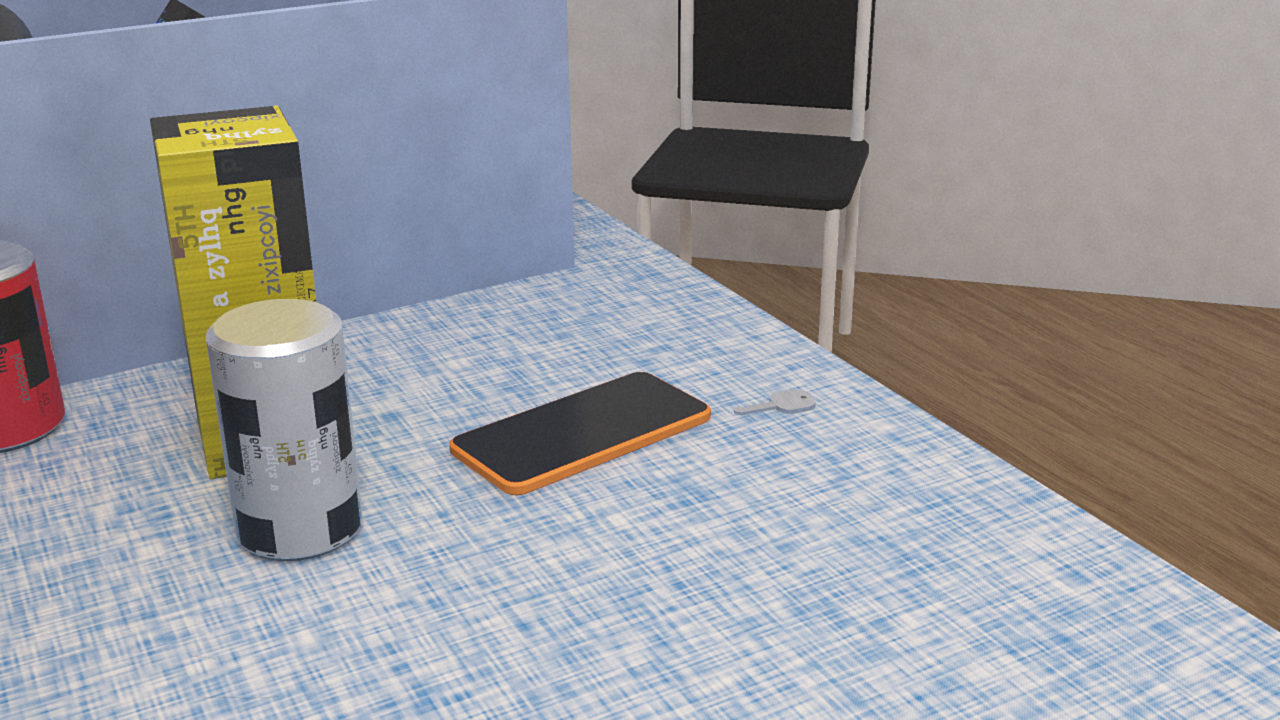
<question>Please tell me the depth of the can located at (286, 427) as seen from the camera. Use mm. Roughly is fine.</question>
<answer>~691 mm</answer>
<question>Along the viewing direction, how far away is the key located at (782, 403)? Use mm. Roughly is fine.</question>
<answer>~878 mm</answer>
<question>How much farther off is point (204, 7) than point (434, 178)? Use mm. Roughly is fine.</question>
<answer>~256 mm</answer>
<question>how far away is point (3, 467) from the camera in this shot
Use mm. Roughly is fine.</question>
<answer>~817 mm</answer>
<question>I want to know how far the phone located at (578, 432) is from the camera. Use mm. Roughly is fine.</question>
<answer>~834 mm</answer>
